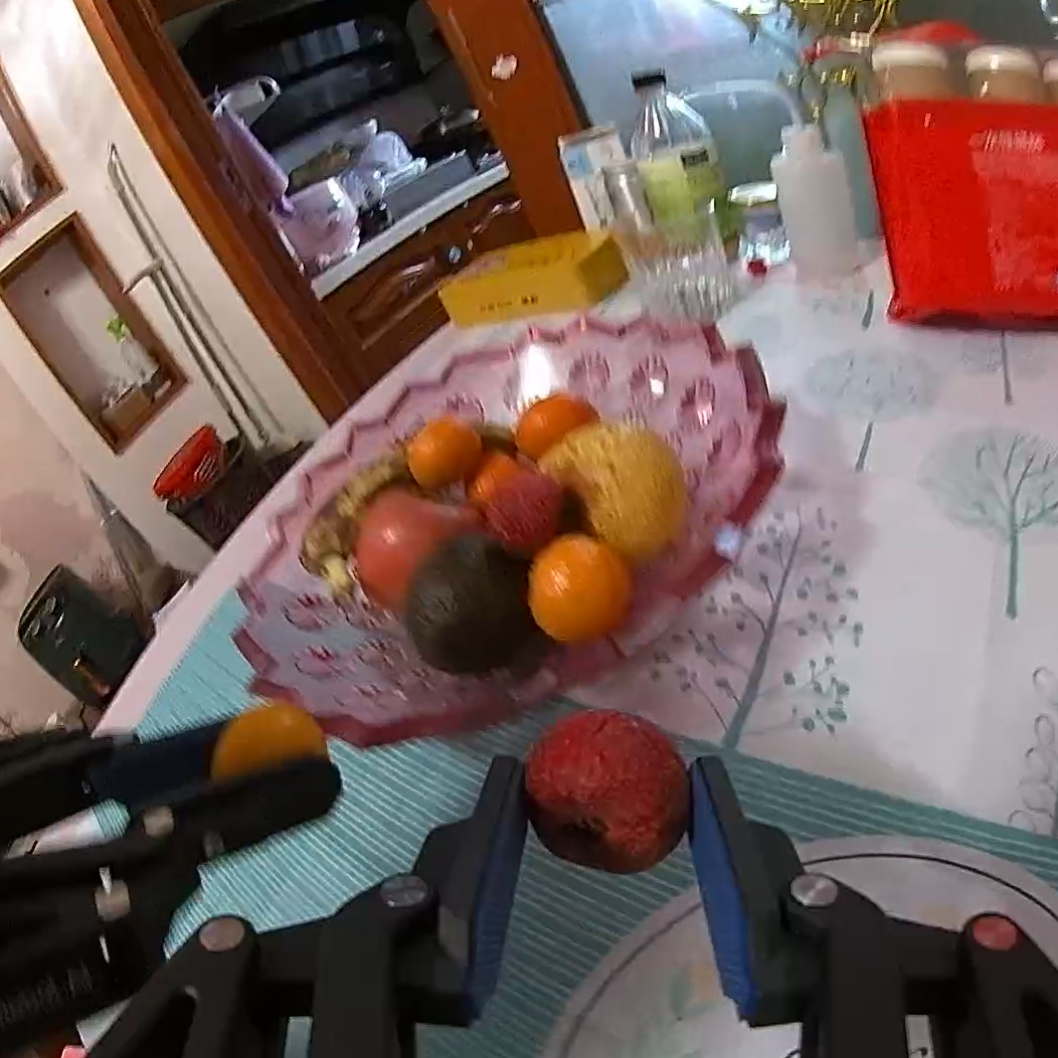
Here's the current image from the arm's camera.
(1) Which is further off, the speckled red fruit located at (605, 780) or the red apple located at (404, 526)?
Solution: The red apple.
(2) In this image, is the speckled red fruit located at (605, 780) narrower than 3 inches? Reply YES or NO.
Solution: YES.
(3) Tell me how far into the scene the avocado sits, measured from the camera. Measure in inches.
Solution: 9 inches.
